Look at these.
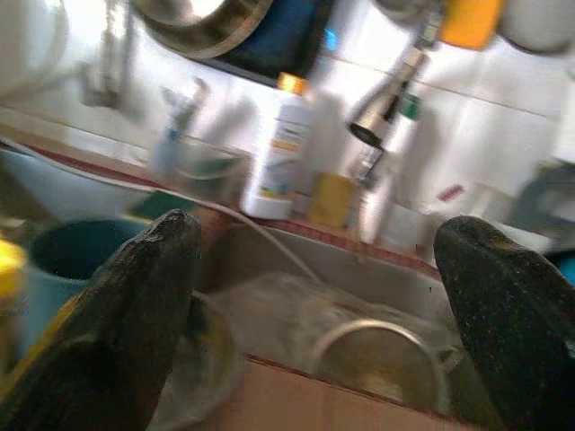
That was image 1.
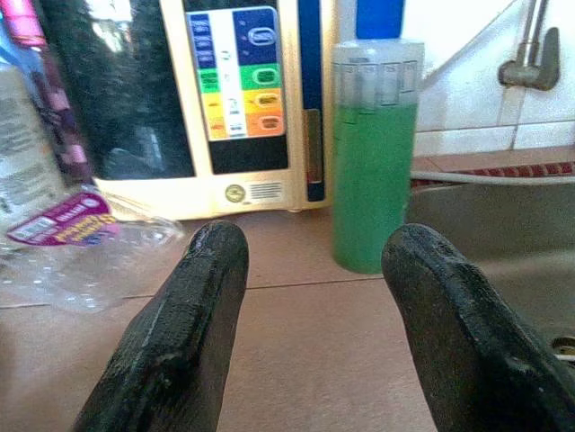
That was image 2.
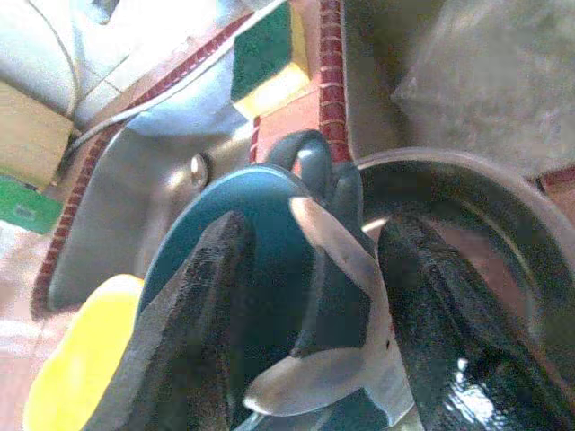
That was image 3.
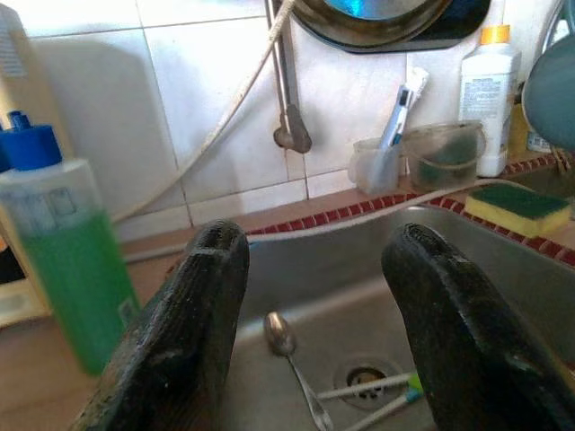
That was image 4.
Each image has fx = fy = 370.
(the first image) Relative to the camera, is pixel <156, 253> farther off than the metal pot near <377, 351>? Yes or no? No.
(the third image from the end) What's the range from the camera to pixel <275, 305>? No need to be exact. Roughly 271 millimetres.
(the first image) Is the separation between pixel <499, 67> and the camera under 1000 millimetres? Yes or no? Yes.
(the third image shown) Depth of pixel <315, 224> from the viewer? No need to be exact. Roughly 93 millimetres.
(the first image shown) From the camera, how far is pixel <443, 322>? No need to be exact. Roughly 551 millimetres.
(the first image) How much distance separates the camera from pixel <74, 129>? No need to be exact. Roughly 688 millimetres.
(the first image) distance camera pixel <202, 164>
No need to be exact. Roughly 554 millimetres.
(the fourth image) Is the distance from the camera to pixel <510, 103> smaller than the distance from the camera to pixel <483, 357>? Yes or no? No.
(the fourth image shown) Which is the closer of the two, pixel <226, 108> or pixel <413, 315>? Pixel <413, 315>.
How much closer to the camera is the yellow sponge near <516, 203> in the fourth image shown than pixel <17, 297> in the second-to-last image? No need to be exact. 92 millimetres.
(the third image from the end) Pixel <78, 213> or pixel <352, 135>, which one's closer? Pixel <352, 135>.
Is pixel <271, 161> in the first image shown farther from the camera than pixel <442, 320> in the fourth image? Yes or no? Yes.
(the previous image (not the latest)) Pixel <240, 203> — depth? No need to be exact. Roughly 145 millimetres.
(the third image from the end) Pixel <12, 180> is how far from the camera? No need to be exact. Roughly 333 millimetres.
